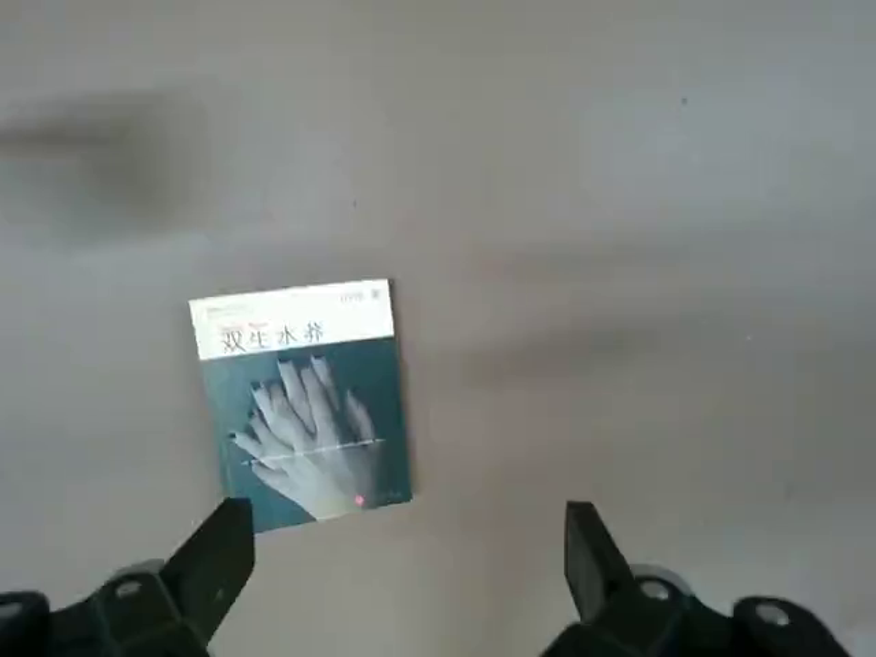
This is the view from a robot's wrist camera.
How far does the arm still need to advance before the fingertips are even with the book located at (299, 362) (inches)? 11.9
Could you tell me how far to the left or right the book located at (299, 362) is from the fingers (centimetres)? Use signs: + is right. -11.9
